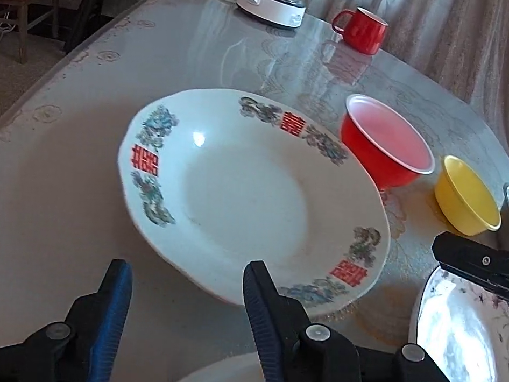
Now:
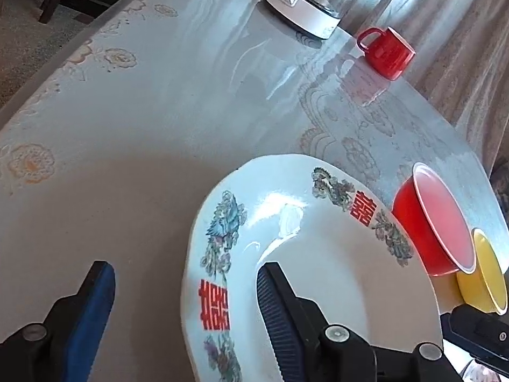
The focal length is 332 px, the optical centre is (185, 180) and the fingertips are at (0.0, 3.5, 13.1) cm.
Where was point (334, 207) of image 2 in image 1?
[264, 124]
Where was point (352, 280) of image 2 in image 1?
[289, 175]
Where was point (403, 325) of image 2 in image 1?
[345, 213]
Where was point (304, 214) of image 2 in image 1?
[237, 130]
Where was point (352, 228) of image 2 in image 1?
[284, 138]
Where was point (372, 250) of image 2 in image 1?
[305, 154]
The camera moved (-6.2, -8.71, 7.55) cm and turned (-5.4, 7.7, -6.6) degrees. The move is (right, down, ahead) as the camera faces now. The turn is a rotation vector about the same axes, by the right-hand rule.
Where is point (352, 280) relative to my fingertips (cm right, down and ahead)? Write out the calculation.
In image 1: (289, 175)
Lens distortion: too large to triangulate
Depth by eye: about 19.7 cm
Right of the camera: about 11.3 cm
Down from the camera: about 6.8 cm
From the fingertips = (right, down, depth) - fingertips = (11.3, 6.8, 19.7) - (0.0, 3.5, 13.1) = (11.3, 3.3, 6.6) cm
Would closing now pinch that exact spot? no
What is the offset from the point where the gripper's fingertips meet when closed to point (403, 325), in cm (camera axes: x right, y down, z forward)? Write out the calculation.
In image 1: (345, 213)
Lens distortion: too large to triangulate
Depth by eye: about 17.6 cm
Right of the camera: about 15.0 cm
Down from the camera: about 10.0 cm
From the fingertips = (right, down, depth) - fingertips = (15.0, 10.0, 17.6) - (0.0, 3.5, 13.1) = (15.0, 6.5, 4.5) cm
Would closing now pinch that exact spot? no
